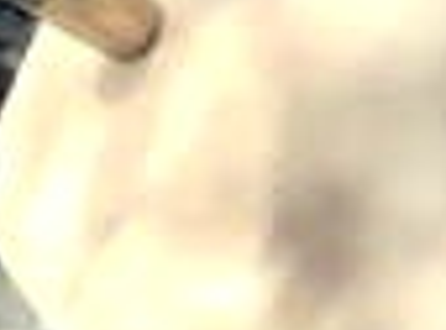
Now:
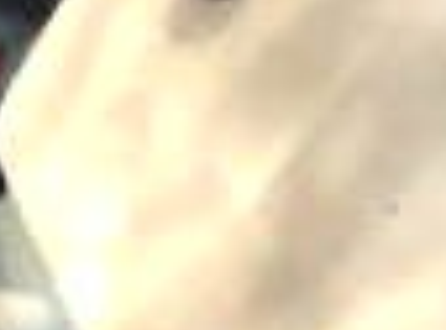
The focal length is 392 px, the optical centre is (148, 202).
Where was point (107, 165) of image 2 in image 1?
[70, 213]
